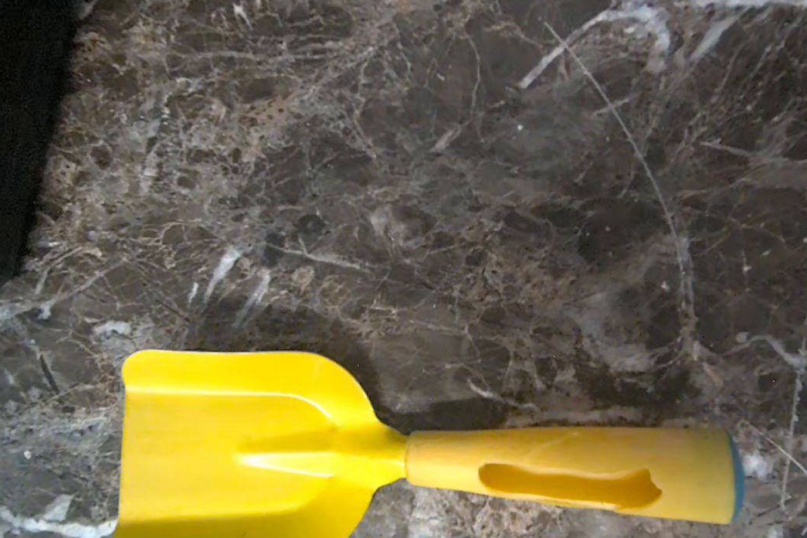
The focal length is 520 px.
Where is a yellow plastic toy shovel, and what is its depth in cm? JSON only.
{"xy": [261, 451], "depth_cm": 18.7}
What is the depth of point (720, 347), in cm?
18.2
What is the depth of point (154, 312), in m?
0.207
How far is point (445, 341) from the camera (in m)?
0.194
